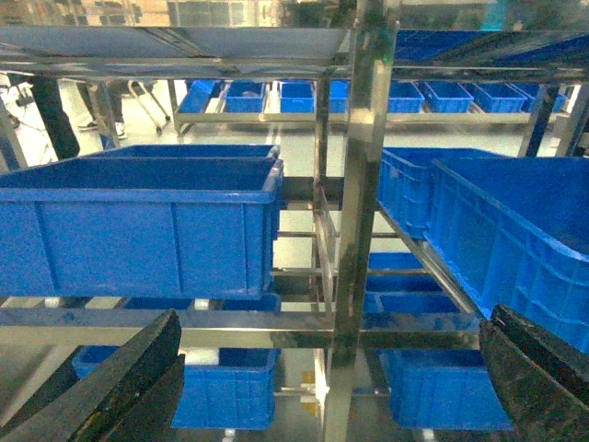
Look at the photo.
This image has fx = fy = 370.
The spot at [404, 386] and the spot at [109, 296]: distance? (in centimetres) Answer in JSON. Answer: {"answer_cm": 60.3}
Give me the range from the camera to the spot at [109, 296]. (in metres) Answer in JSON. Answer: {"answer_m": 0.573}
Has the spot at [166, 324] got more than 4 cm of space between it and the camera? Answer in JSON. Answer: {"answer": true}
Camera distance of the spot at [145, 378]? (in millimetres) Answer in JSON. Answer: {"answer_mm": 80}
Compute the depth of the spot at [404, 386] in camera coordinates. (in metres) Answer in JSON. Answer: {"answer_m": 0.790}
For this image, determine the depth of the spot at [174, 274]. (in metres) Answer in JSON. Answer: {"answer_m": 0.556}
